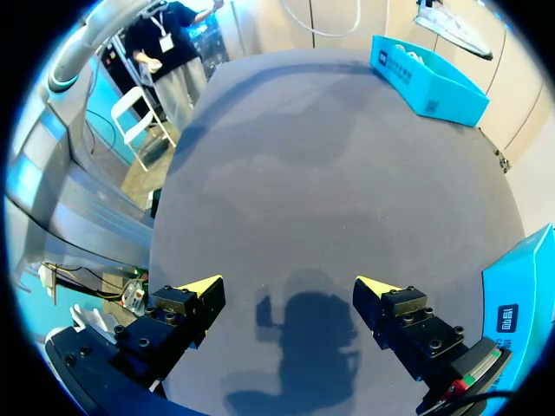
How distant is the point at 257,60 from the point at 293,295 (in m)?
0.864

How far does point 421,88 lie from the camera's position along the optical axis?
0.288 meters

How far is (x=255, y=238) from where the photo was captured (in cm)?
27.1

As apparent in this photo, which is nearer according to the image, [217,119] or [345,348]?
[345,348]

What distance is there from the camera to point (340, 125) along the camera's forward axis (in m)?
0.346

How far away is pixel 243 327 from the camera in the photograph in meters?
0.220

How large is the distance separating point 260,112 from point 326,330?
18.19 inches

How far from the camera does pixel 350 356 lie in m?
0.186

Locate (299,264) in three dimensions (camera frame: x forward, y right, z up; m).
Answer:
(0.249, 0.014, -0.072)

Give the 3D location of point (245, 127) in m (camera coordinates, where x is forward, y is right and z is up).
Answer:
(0.374, -0.100, 0.194)

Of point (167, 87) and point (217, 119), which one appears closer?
point (217, 119)

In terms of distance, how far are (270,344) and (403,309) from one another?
0.216m

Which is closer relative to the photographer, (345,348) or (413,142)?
(345,348)

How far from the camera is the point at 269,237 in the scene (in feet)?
0.884

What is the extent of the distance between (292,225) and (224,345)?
0.217 m

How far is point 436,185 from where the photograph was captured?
268 millimetres

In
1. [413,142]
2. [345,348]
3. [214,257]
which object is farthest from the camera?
[413,142]

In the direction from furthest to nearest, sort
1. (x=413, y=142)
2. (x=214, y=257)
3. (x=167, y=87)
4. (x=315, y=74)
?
(x=167, y=87), (x=315, y=74), (x=413, y=142), (x=214, y=257)

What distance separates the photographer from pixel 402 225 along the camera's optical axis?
0.821ft

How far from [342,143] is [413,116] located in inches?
9.86

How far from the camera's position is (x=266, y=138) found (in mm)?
351

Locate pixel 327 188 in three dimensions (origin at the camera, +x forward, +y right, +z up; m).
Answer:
(0.290, 0.061, 0.040)

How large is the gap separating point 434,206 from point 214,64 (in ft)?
8.048
